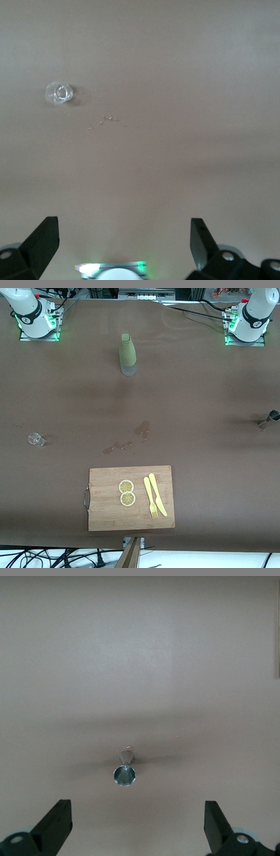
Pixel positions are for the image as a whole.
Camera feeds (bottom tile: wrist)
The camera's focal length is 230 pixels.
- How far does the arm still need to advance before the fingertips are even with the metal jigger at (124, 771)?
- 0.320 meters
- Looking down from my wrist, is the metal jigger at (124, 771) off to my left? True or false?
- true
